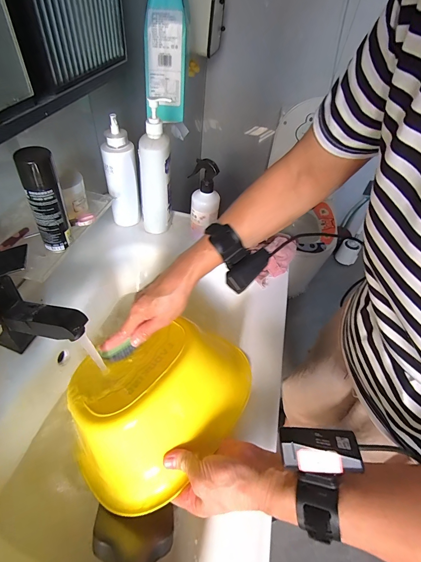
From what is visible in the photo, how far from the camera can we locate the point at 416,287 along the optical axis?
0.849ft

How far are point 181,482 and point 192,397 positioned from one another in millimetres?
92

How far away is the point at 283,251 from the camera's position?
0.583 meters

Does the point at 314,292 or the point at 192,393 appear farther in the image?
the point at 314,292

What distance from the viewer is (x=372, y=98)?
248 mm

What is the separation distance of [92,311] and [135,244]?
167 mm

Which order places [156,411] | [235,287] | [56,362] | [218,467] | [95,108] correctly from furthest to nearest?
[95,108] > [56,362] > [235,287] > [156,411] > [218,467]

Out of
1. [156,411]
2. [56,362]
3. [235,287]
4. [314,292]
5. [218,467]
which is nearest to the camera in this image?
[218,467]

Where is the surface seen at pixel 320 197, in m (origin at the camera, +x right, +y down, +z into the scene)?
(0.145, -0.114, 0.393)

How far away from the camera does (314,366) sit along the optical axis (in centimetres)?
60.8

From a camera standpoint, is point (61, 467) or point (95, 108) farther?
point (95, 108)

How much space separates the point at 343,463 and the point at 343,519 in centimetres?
4.5

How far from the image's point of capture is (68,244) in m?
0.433

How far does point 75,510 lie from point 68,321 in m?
0.254

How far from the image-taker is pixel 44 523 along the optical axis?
368mm

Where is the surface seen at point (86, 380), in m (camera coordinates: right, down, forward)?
(-0.186, 0.144, 0.427)

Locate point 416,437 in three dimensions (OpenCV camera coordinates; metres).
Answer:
(0.227, 0.172, 0.356)

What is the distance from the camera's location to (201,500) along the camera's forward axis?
320 millimetres

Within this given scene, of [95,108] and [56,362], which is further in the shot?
[95,108]

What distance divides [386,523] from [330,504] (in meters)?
0.042

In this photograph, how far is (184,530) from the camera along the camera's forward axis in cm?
38.1

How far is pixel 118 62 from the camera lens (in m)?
0.427

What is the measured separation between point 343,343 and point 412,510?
0.706ft
